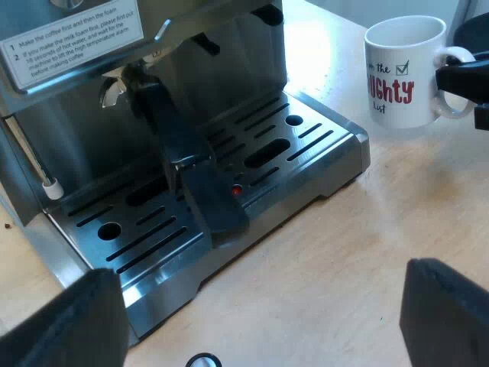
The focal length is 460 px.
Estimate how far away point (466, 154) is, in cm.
53.4
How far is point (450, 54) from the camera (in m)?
0.439
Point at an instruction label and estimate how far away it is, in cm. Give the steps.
Location: (38, 53)
Edges: (8, 66), (139, 17)
Span in pixels = √((139 - 8)² + (66 - 17)²) = 140 px
True span ≈ 6.8 cm
Distance from the camera = focal length × true span / span in pixels = 460 × 6.8 / 140 = 22.3 cm
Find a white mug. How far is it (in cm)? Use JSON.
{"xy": [406, 47], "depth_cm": 44.0}
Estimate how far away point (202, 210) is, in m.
0.223
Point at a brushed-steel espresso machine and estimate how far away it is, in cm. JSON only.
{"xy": [158, 149], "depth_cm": 25.6}
